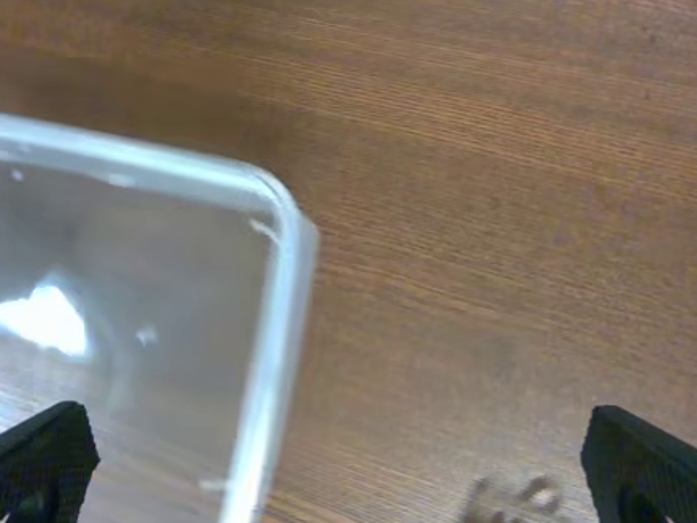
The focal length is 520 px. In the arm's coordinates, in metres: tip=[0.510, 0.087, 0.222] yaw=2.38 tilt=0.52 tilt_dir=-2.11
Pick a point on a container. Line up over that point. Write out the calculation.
Container: at (72, 264)
Spot straight below the gripper: (381, 323)
Gap right in the picture: about -0.212 m
Gap up in the picture: about 0.035 m
Picture right, in the arm's axes = (cos(yaw), sin(yaw)) = (cos(2.38), sin(2.38)) = (-0.724, 0.690)
Picture up, in the arm's axes = (-sin(yaw), cos(yaw)) = (-0.690, -0.724)
Move = gap right * picture right + gap up * picture up = -0.212 * (-0.724, 0.690) + 0.035 * (-0.690, -0.724) = (0.129, -0.172) m
Goal = tip + move = (0.510, 0.087) + (0.129, -0.172) = (0.639, -0.085) m
Distance to move = sqrt(0.129^2 + (-0.172)^2) = 0.215 m
Already lined up (within 0.02 m)? 0.215 >= 0.02, so no
